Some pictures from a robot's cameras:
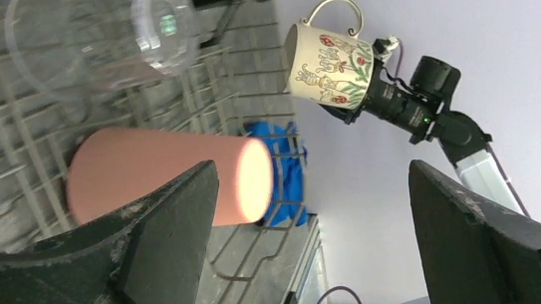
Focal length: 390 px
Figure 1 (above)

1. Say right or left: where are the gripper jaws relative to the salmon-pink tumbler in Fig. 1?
Right.
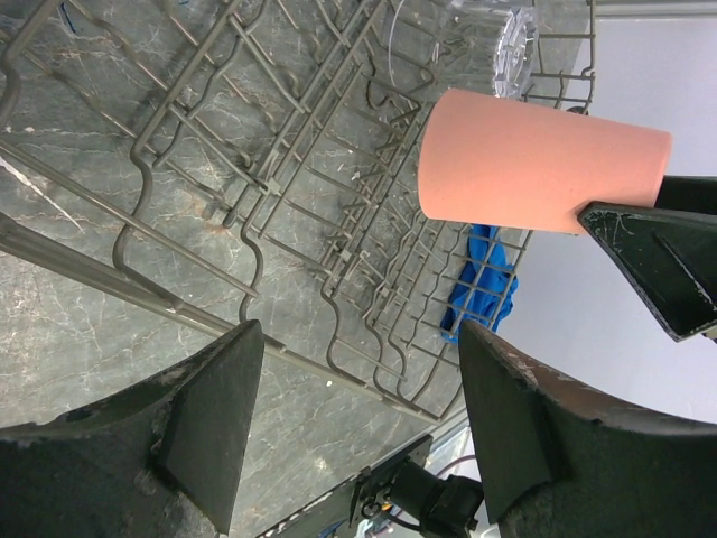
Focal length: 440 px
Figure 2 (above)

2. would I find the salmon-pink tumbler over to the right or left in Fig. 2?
Right.
